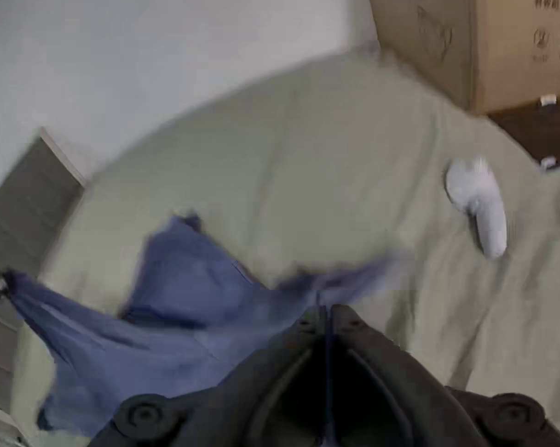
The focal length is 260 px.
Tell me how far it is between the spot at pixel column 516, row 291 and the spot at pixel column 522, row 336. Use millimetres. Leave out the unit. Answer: 49
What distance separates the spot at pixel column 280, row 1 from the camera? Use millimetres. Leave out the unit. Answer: 643
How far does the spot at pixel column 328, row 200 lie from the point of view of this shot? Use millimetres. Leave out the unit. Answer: 362
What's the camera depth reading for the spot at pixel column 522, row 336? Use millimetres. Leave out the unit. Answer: 156
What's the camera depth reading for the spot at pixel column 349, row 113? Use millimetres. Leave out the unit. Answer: 477
